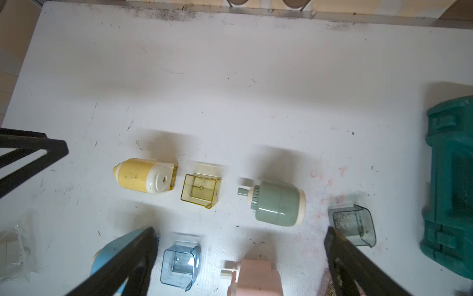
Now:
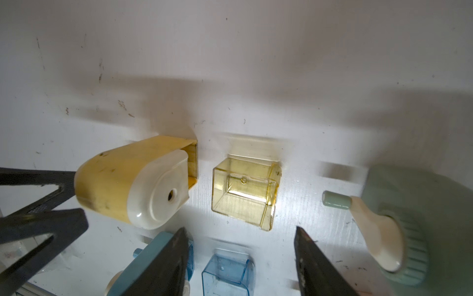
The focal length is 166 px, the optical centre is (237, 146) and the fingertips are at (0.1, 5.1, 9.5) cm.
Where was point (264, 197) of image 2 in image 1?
[211, 198]
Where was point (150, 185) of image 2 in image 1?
[159, 169]
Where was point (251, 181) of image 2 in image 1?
[205, 189]
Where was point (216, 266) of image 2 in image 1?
[175, 249]
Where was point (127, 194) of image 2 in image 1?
[148, 171]
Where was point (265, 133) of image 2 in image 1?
[215, 162]
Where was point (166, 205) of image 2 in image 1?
[162, 184]
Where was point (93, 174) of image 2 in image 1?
[130, 164]
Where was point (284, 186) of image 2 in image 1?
[222, 191]
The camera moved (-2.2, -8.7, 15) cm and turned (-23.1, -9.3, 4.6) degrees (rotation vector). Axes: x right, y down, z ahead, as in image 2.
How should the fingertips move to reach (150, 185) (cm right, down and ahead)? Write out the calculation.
Match in image 1: (159, 169)
Lens distortion: small
With the camera's turn undone = (159, 169) rotated by (23.1, 9.3, -4.6) degrees = (188, 106)
Disparity in y = 106 − 185 = -79 px
Pixels from centre = 106 − 146 = -40 px
Depth = (focal length × move down − pixels from centre × move ahead) / disparity = (166 × (-8.7) − (-40) × 15) / (-79) = (-1444.2 − (-600)) / (-79) = -844.2 / (-79) = 10.7 cm
Right of the camera ≈ -5.7 cm
Down from the camera ≈ 2.3 cm
From the fingertips = (right, down, depth) − fingertips = (-5.7, 2.3, 10.7) − (0.1, 5.1, 9.5) = (-5.8, -2.8, 1.2) cm
Between the fingers? no
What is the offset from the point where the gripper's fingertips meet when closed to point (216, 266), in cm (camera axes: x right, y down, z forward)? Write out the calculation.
Match in image 1: (175, 249)
Lens distortion: small
With the camera's turn undone = (175, 249) rotated by (23.1, 9.3, -4.6) degrees = (215, 172)
Disparity in y = 172 − 266 = -94 px
Pixels from centre = 172 − 146 = 26 px
Depth = (focal length × move down − pixels from centre × move ahead) / disparity = (166 × (-8.7) − 26 × 15) / (-94) = (-1444.2 − 390) / (-94) = -1834.2 / (-94) = 19.5 cm
Right of the camera ≈ -2.4 cm
Down from the camera ≈ 13.2 cm
From the fingertips = (right, down, depth) − fingertips = (-2.4, 13.2, 19.5) − (0.1, 5.1, 9.5) = (-2.5, 8.1, 10.0) cm
Between the fingers? no
